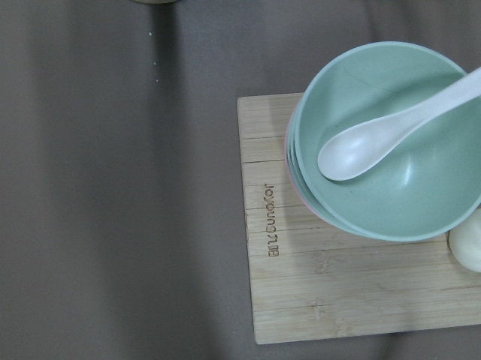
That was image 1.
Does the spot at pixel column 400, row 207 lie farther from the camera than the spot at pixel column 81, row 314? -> No.
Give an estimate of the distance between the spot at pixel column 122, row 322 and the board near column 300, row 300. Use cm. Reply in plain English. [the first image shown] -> Around 17.6cm, point to point.
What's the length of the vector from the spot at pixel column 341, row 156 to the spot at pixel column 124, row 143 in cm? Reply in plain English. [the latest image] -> They're about 20.7cm apart.
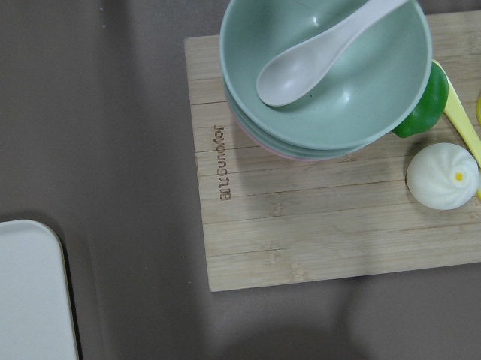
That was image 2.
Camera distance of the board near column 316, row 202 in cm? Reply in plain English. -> Around 32.3cm.
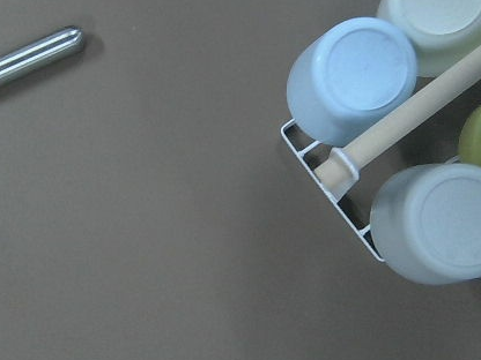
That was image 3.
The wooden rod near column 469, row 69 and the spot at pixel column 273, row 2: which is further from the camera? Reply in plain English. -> I'd go with the spot at pixel column 273, row 2.
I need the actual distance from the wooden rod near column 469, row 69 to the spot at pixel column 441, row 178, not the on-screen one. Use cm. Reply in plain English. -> Around 5.6cm, point to point.
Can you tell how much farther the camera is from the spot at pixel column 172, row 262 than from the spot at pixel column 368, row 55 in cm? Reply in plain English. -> 16.2cm behind.
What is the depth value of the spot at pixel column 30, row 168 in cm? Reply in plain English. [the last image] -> The camera is 47.2cm from the spot at pixel column 30, row 168.
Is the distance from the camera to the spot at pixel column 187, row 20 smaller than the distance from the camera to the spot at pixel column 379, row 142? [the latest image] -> No.
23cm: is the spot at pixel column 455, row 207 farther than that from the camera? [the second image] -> Yes.
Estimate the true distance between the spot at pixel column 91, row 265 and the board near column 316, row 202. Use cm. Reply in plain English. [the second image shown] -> It's about 22.4cm.
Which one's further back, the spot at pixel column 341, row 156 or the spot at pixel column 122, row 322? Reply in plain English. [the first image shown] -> It would be the spot at pixel column 122, row 322.
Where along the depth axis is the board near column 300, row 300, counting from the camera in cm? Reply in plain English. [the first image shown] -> Roughly 33.2cm.
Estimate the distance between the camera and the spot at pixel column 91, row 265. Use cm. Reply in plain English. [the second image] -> Somewhere near 33.5cm.
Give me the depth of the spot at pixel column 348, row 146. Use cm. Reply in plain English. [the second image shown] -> Roughly 20.9cm.
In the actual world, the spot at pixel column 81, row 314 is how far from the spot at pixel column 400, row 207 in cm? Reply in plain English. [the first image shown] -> My estimate is 30.9cm.
